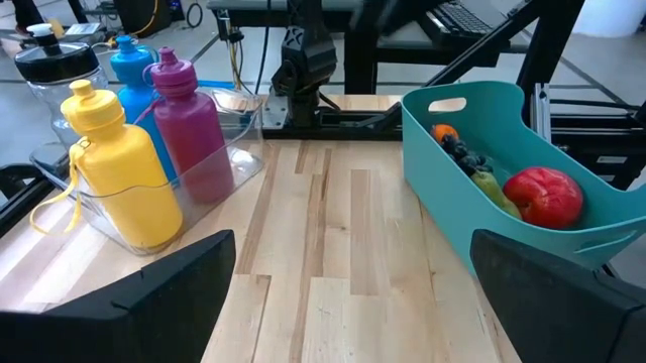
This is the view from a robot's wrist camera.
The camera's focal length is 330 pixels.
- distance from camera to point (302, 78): 50.6 centimeters
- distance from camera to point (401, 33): 84.4 centimeters
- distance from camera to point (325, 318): 32.7 centimeters
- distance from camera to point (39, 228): 42.5 centimeters
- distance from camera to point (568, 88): 264.1 centimeters
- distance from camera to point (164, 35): 387.6 centimeters
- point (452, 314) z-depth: 32.8 centimeters
